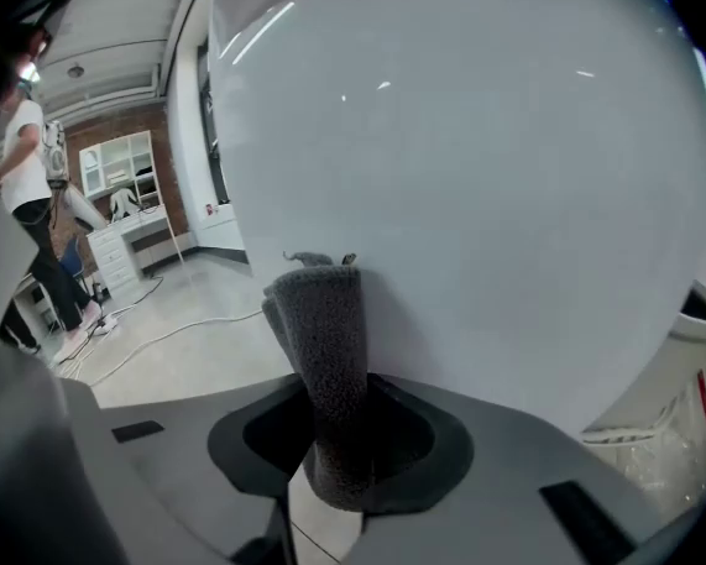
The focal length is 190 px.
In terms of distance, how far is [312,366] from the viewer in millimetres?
80

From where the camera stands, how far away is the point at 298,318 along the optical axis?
0.255 feet

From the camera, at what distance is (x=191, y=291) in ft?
2.711

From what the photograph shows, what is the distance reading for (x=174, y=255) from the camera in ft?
6.739

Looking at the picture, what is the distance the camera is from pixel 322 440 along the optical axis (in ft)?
0.264

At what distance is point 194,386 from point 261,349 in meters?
0.177

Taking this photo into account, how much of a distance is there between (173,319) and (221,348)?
16.22 inches

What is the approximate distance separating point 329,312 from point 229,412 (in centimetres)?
5.8

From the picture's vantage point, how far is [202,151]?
139.2 cm

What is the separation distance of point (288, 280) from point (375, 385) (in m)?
0.067

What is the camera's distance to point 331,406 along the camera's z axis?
8.0 cm

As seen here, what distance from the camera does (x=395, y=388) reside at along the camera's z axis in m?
0.082

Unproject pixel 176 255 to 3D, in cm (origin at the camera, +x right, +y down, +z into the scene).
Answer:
(-258.0, -41.1, 206.7)

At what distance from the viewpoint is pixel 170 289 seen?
91.5cm

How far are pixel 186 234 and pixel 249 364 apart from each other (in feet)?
9.876

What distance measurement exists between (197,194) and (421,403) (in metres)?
2.416

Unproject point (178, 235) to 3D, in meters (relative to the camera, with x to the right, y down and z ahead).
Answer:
(-2.543, -0.705, 2.057)

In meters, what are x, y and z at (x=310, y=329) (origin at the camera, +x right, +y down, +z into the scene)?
(-0.018, 0.021, 0.079)
